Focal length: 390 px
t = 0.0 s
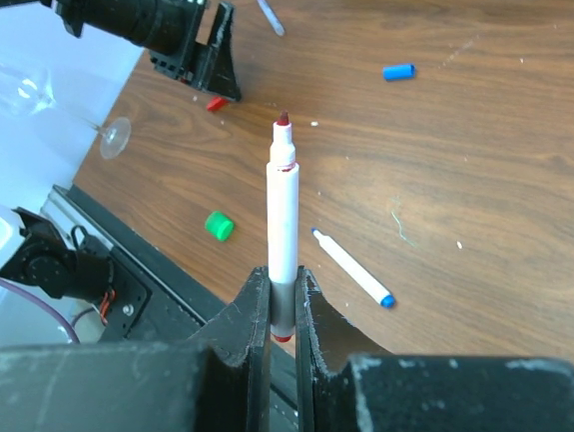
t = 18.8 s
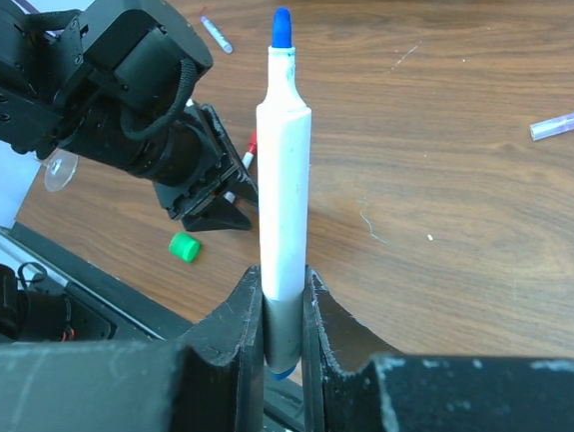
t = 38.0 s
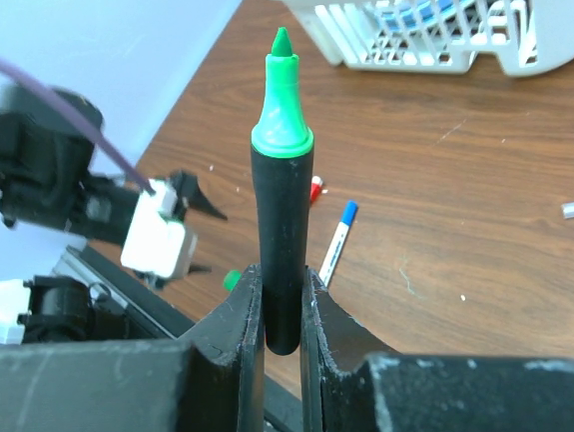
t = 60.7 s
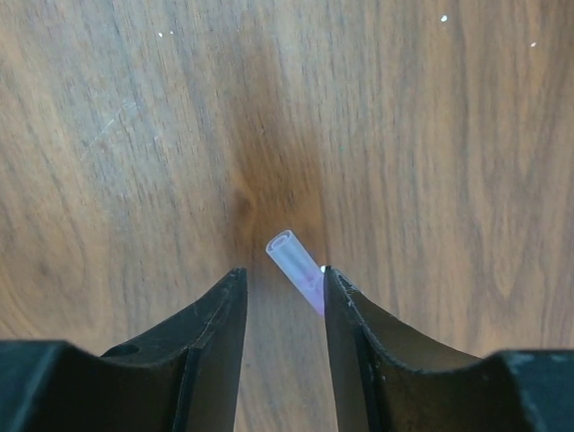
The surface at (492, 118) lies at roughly 6.2 inches from the camera.
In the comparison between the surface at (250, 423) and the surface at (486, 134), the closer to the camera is the surface at (486, 134).
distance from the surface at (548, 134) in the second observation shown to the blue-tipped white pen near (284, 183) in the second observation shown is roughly 12.1 inches
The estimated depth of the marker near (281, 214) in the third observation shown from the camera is 4.1 inches.
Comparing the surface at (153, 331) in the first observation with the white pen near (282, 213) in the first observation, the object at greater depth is the surface at (153, 331) in the first observation.
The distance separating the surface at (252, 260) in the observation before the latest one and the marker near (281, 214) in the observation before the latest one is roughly 16.5 inches.
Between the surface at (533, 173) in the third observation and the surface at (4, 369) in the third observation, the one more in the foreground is the surface at (4, 369) in the third observation.
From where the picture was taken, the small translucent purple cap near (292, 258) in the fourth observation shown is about 6.4 inches away.
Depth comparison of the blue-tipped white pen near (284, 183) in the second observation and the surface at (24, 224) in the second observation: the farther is the surface at (24, 224) in the second observation.
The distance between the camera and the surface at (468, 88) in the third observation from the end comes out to 14.2 inches.
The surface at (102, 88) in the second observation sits 9.7 inches from the camera.
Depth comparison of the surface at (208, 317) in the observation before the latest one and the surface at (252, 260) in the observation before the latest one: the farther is the surface at (252, 260) in the observation before the latest one.
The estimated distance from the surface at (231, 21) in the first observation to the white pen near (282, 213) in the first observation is 15.8 inches.
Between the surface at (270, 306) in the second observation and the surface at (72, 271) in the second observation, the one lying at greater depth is the surface at (72, 271) in the second observation.
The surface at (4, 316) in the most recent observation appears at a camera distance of 6.3 inches.
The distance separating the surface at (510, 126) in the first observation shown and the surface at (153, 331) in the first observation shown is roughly 17.5 inches.
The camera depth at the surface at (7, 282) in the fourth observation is 6.1 inches.
